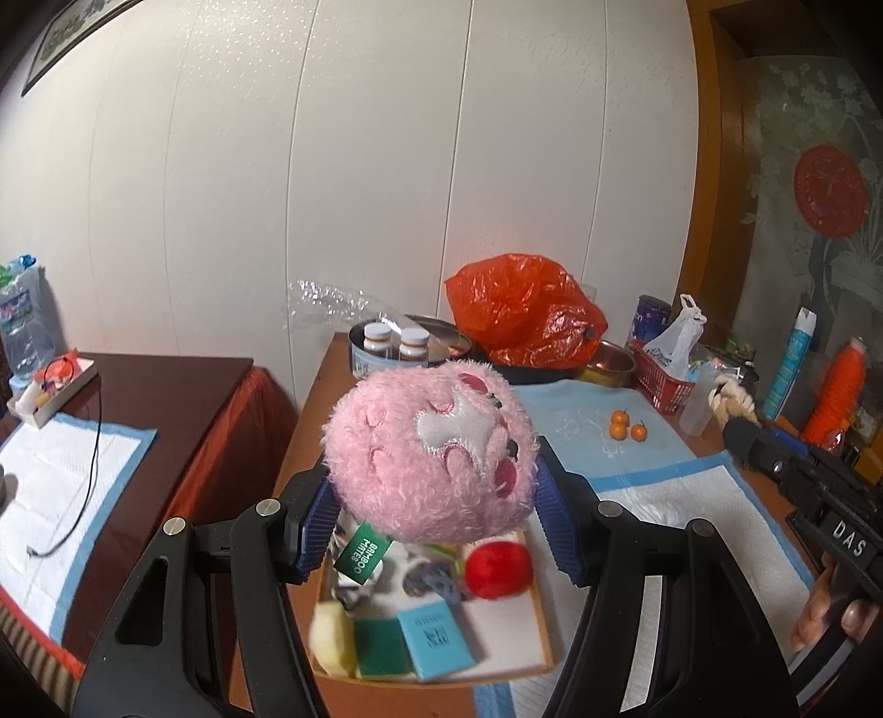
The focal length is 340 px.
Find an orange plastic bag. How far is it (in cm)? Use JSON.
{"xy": [522, 307], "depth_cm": 63.1}
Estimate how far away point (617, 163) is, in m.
0.72
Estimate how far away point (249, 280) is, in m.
0.77
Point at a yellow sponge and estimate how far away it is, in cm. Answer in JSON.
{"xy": [332, 644], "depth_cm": 18.2}
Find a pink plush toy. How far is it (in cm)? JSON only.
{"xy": [430, 454], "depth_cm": 8.7}
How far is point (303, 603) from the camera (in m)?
0.26
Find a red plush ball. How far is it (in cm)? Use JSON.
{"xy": [498, 566], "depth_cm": 28.3}
